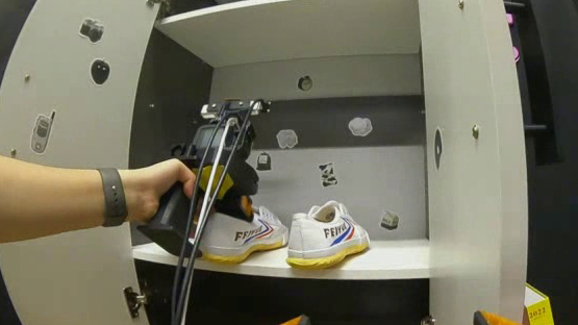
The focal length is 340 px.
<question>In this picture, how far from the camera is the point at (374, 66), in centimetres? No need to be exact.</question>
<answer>70 cm</answer>
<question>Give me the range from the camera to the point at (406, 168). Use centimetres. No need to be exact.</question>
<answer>66 cm</answer>
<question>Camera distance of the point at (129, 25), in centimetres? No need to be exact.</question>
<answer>48 cm</answer>
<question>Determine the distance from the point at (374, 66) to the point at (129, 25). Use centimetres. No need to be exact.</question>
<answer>53 cm</answer>
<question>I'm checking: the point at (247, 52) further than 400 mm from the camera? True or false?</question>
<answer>True</answer>
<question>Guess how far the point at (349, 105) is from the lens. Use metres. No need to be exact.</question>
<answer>0.71 m</answer>
